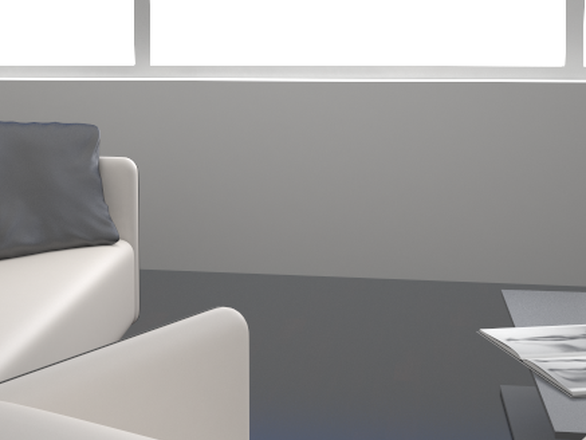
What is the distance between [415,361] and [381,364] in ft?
0.39

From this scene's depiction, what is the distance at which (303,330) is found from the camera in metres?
4.43

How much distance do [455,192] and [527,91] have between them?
0.53 metres

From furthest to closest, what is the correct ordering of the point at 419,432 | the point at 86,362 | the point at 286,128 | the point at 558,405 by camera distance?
1. the point at 286,128
2. the point at 419,432
3. the point at 558,405
4. the point at 86,362

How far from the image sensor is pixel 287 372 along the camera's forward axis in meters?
3.93

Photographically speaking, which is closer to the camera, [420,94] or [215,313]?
[215,313]

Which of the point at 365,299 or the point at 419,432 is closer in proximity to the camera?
the point at 419,432

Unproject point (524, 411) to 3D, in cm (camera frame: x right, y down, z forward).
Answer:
(66, 54, 355)

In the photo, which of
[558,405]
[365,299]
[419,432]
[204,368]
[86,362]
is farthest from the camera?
[365,299]

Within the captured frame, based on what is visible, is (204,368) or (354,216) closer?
(204,368)

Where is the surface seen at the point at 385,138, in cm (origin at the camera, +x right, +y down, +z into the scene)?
(40, -36, 521)

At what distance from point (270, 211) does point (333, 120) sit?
0.50m

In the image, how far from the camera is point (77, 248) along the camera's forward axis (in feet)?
12.9

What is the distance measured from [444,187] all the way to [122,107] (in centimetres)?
148

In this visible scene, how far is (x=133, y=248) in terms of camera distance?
4188 mm

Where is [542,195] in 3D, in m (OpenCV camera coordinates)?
(1.06, -0.11, 5.17)

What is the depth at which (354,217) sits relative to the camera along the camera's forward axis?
5282mm

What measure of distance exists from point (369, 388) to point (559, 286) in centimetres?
170

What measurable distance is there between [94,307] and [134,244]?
64cm

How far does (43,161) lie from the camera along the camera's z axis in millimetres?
3971

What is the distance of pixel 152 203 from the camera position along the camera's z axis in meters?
5.38

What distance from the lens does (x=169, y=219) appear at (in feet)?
17.7

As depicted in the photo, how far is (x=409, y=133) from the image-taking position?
5192 millimetres
